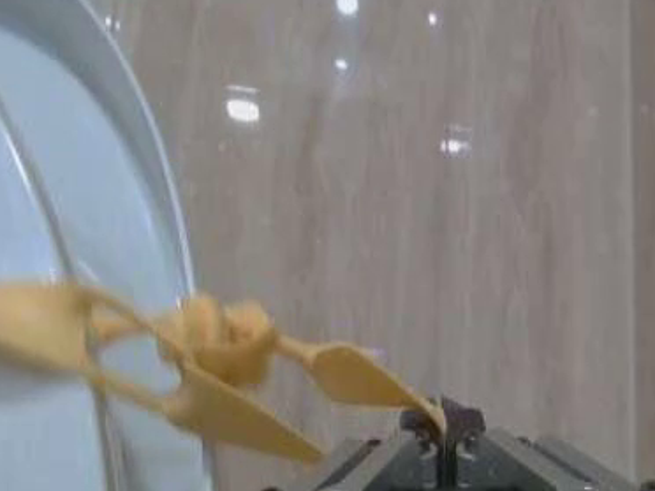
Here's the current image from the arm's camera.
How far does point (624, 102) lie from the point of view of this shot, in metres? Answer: Close to 0.51 metres.
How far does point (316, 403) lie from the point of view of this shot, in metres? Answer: Close to 0.48 metres.
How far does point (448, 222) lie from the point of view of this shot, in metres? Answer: Close to 0.48 metres.
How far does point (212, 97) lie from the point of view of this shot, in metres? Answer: Close to 0.51 metres.
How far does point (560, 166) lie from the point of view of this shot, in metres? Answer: Close to 0.49 metres.
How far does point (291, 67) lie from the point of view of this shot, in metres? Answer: Close to 0.51 metres.
